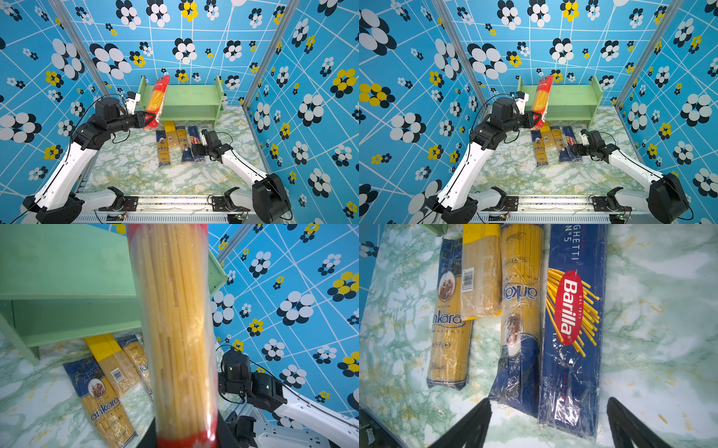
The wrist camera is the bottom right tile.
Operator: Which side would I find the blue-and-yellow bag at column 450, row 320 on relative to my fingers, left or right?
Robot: left
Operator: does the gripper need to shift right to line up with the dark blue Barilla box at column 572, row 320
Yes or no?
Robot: yes
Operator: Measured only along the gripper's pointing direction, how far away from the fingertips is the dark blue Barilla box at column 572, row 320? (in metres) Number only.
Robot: 0.070
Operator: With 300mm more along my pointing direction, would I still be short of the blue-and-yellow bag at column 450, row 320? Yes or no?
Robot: no
